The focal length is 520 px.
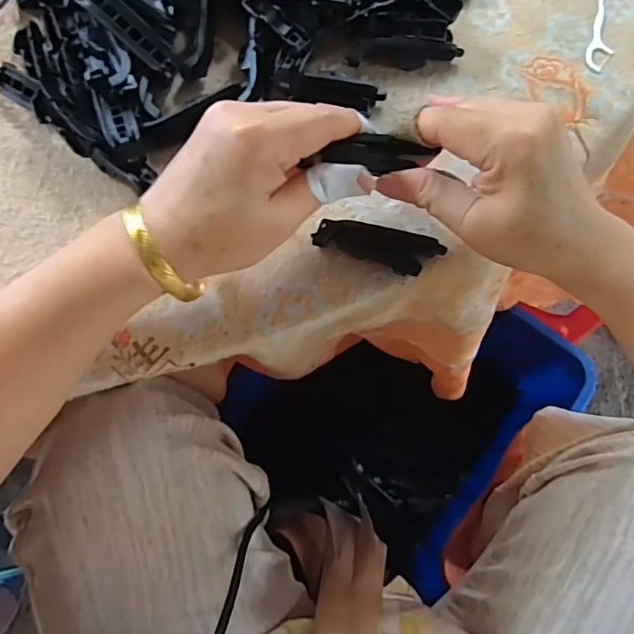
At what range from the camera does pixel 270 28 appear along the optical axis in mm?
307

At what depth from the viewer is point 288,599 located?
17.54 inches

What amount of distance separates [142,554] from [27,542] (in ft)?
0.216

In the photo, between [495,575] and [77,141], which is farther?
[495,575]

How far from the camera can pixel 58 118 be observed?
0.298 metres

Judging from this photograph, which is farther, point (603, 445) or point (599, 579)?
point (603, 445)

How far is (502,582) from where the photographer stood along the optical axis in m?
0.403

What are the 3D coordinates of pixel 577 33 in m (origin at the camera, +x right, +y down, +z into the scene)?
(0.183, -0.200, 0.328)

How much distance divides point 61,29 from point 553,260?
0.330 metres

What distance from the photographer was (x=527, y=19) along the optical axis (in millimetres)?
332

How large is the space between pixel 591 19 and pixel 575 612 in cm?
39.8

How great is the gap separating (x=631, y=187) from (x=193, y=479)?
0.528 metres

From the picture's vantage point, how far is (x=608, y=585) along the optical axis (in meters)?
0.330

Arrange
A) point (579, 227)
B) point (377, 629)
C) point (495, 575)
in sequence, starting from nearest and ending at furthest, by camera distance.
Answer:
point (579, 227)
point (377, 629)
point (495, 575)

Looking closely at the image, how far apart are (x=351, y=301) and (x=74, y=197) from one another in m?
0.176

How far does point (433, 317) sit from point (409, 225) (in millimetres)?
132

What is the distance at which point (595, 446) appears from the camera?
1.273 feet

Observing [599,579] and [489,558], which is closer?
[599,579]

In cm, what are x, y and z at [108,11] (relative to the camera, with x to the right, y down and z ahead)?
(-12.3, -18.4, 30.5)

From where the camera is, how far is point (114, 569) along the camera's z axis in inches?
12.95

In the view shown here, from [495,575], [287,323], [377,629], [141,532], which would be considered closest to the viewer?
[287,323]

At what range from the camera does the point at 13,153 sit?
32.6cm

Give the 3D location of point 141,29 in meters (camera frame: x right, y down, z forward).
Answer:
(-0.105, -0.175, 0.308)
